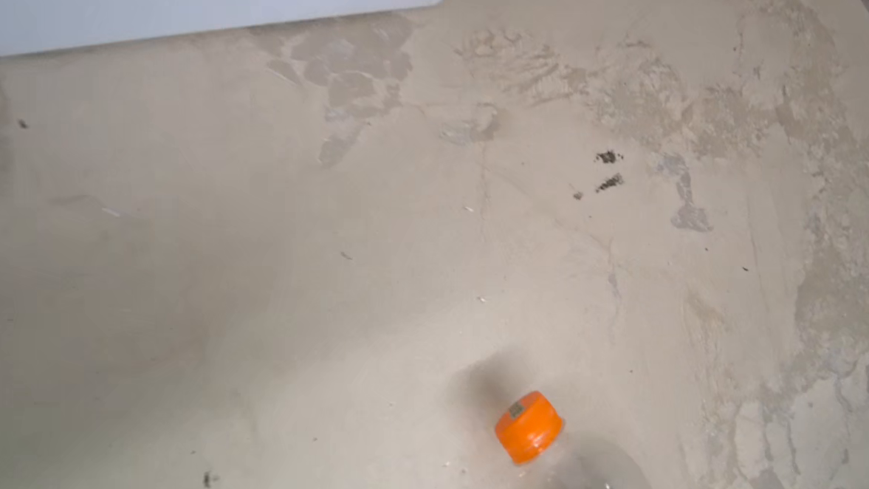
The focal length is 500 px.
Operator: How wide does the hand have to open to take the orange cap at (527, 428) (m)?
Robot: Around 0.029 meters.
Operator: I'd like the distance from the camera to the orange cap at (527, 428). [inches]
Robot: Around 9.0 inches.
